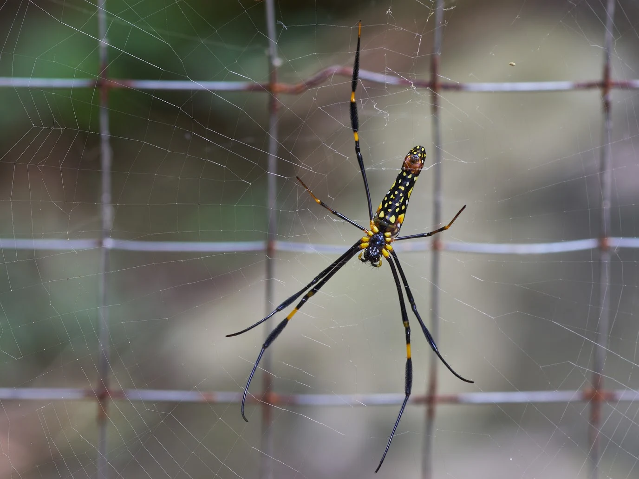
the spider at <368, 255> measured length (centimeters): 13.0
